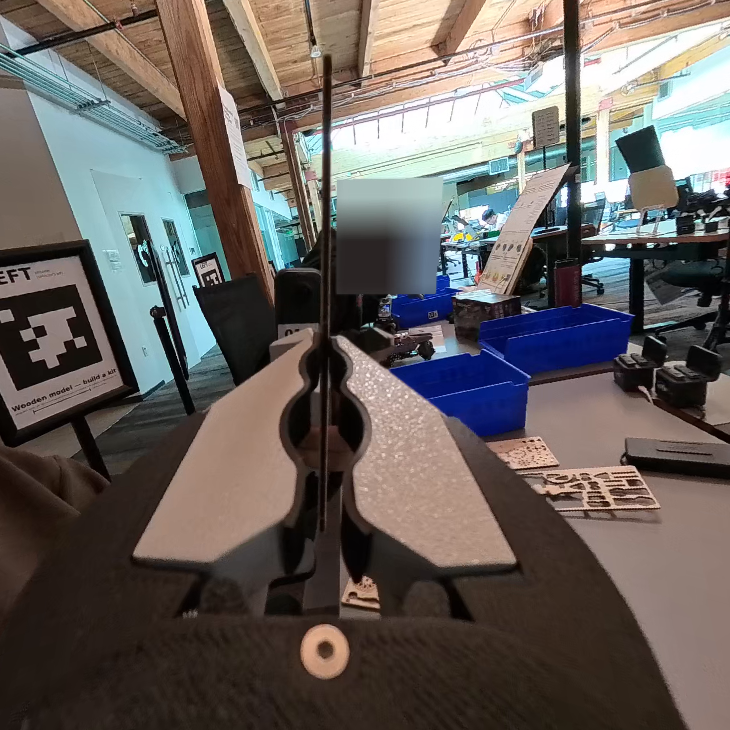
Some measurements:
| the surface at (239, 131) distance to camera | 1.97 meters |
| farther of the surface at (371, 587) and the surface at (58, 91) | the surface at (58, 91) |
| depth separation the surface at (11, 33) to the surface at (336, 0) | 1.05 meters |
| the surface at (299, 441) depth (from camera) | 0.10 meters |
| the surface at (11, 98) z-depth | 3.20 meters |
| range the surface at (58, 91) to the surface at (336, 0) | 2.84 meters |
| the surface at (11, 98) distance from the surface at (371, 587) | 4.80 meters |
